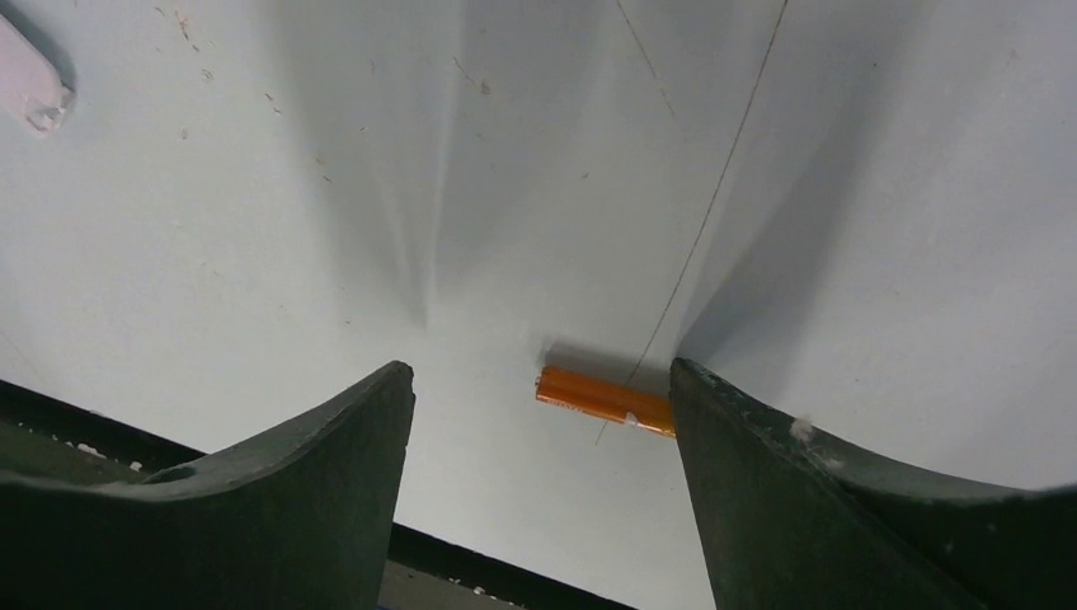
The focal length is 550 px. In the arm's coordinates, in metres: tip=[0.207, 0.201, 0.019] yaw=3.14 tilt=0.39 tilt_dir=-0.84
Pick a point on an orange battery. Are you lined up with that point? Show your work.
Orange battery: at (570, 390)
Going straight down, the gripper lands at: (549, 349)
Offset right in the picture ~ 0.007 m
Offset up in the picture ~ -0.011 m
Picture right, in the arm's axes = (cos(yaw), sin(yaw)) = (cos(3.14), sin(3.14)) = (-1.000, 0.002)
Picture up, in the arm's axes = (-sin(yaw), cos(yaw)) = (-0.002, -1.000)
Move = offset right * picture right + offset up * picture up = 0.007 * (-1.000, 0.002) + (-0.011) * (-0.002, -1.000) = (-0.007, 0.011) m
New position = tip + move = (0.207, 0.201) + (-0.007, 0.011) = (0.200, 0.212) m
Length of the move = sqrt((-0.007)**2 + 0.011**2) = 0.013 m
Lined up (within 0.02 m)? 0.013 < 0.02, so yes
